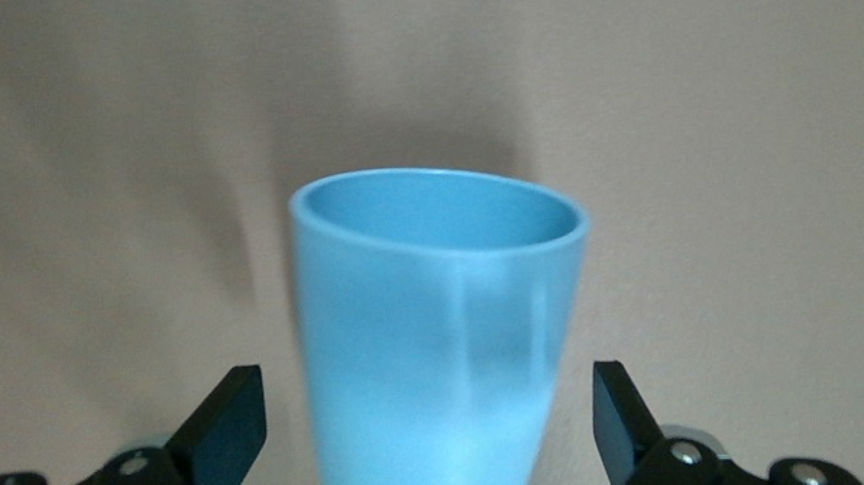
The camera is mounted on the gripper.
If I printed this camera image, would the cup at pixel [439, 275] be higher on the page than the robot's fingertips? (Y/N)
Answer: Y.
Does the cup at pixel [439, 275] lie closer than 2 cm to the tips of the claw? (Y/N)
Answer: N.
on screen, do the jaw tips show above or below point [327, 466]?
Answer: Above.
